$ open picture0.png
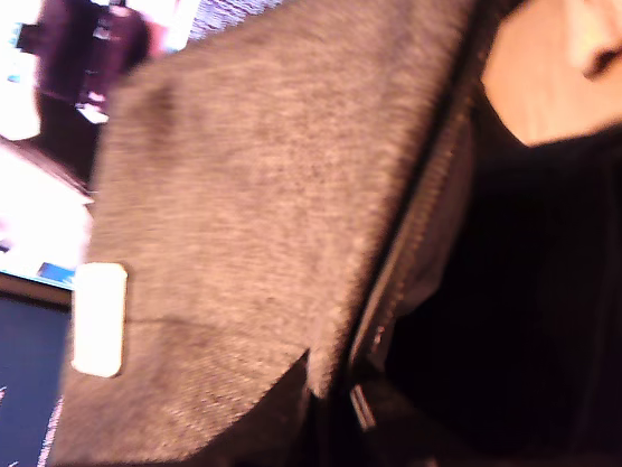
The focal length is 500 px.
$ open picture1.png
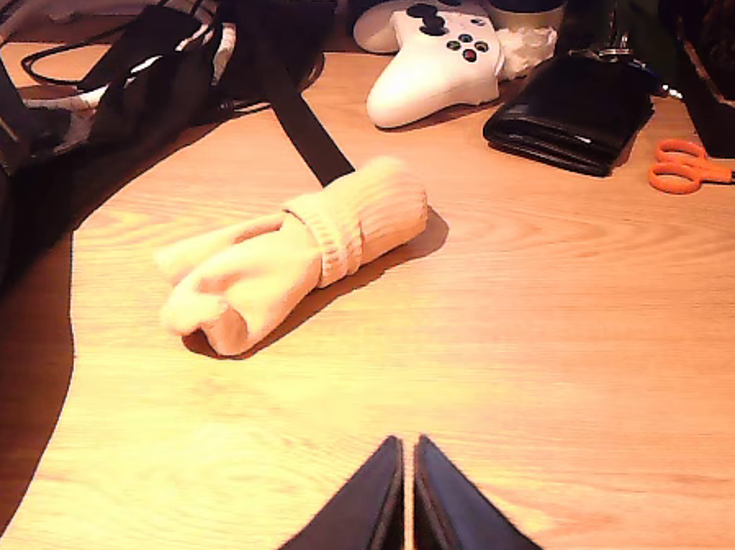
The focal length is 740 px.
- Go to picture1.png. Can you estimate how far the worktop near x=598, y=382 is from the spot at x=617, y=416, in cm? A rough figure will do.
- Approximately 2 cm.
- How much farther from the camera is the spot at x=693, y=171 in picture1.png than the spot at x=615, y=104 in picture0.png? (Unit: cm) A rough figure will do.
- 13 cm.
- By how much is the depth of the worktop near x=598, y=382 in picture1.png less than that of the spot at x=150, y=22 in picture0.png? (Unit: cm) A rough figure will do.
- 13 cm.
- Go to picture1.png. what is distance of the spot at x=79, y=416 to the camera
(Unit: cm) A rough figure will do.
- Approximately 36 cm.
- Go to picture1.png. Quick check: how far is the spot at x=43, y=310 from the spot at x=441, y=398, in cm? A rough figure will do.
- Approximately 23 cm.
